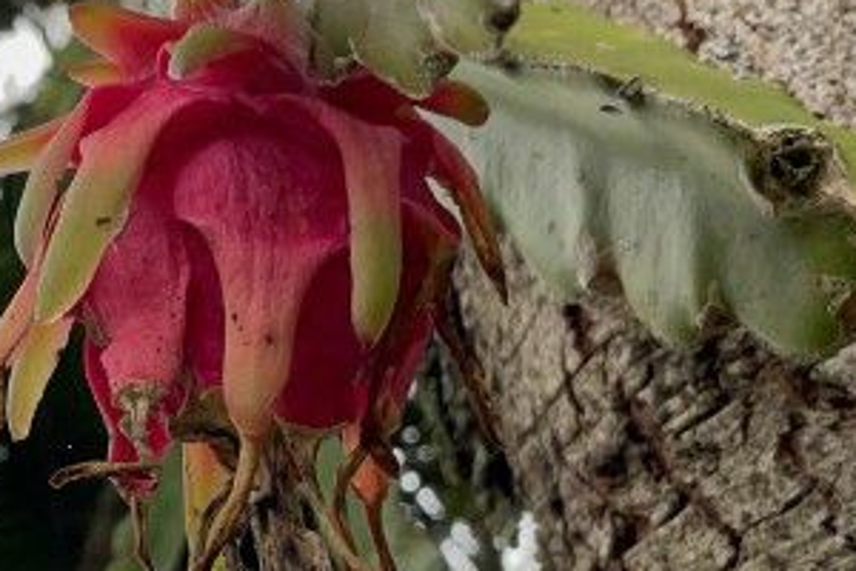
(1) please estimate depth for the green cactus segment at (680, 181)
(Unit: millimeters) No need to be exact. Don't use digits.
Solution: seven hundred thirty-three millimetres
(2) Give the depth of the spot at pixel (437, 12) relative to the camera. (Unit: millimeters) No need to be exact. Don't use digits.
Solution: six hundred thirty-seven millimetres
(3) Please determine how far apart the green cactus segment at (680, 181) and the yellow-green petal at (369, 215) are. (Unit: millimeters) No need to be exact. Don't use digits.
Solution: one hundred fourteen millimetres
(4) Where along the depth axis is the yellow-green petal at (369, 215), counting from the camera? (Unit: millimeters) No need to be exact. Don't use digits.
Solution: six hundred fifty-six millimetres
(5) Camera distance of the pink petal at (263, 244)? (Unit: millimeters) No need to be exact. Don't use digits.
Solution: six hundred sixty-five millimetres
(6) what depth is the spot at pixel (737, 252) at
(Unit: millimeters) No need to be exact. Don't use digits.
Solution: seven hundred twenty-three millimetres
